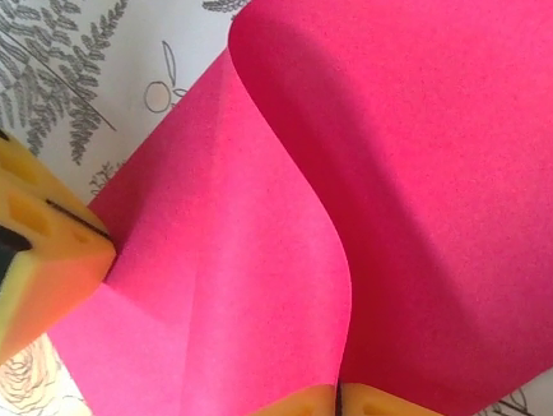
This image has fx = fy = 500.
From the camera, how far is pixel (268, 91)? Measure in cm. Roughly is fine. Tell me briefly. In this image, the depth of pixel (268, 91) is roughly 11 centimetres.
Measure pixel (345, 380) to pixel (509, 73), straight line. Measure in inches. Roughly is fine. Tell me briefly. From pixel (345, 380) to pixel (509, 73) it is 3 inches.
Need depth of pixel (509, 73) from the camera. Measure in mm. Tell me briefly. From where the picture was taken, pixel (509, 73) is about 87 millimetres away.
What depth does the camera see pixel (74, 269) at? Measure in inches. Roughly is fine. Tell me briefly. Pixel (74, 269) lies at roughly 5 inches from the camera.
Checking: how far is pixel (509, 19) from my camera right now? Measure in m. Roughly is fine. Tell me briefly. Pixel (509, 19) lies at roughly 0.09 metres from the camera.
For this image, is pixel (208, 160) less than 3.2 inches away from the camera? no
